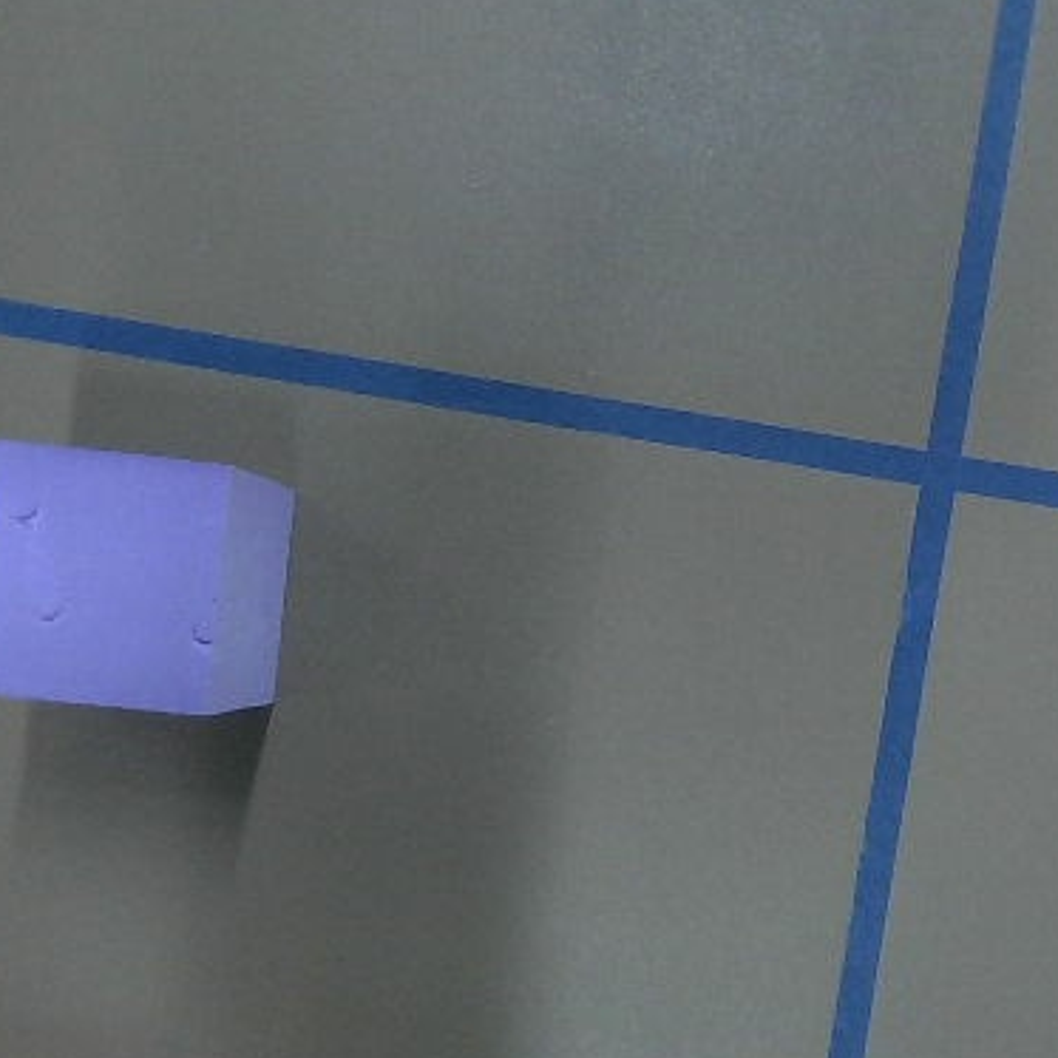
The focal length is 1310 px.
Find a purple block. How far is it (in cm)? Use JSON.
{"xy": [123, 577], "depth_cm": 30.9}
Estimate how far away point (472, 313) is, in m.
0.372
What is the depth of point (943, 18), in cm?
37.5
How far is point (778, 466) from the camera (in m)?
0.372
